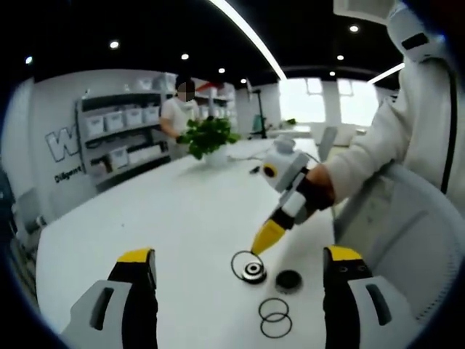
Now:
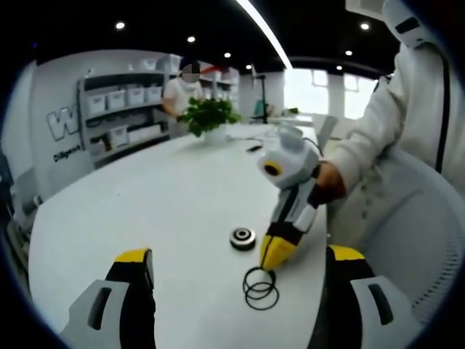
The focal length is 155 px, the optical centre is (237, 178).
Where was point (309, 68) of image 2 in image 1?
[302, 77]
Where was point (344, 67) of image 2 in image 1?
[337, 73]
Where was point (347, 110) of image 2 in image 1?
[343, 115]
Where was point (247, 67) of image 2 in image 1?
[242, 81]
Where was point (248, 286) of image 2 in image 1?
[263, 318]
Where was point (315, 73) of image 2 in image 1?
[309, 81]
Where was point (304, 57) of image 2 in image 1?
[297, 66]
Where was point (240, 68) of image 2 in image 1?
[235, 83]
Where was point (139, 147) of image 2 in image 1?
[140, 169]
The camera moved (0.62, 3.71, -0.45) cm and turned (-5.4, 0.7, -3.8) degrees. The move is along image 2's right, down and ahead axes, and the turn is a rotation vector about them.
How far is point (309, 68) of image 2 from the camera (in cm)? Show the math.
Match in image 1: (302, 77)
Lens distortion: too large to triangulate
Estimated depth: about 388.0 cm
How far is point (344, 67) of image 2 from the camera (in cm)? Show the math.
Match in image 1: (337, 73)
Lens distortion: too large to triangulate
Estimated depth: about 322.5 cm
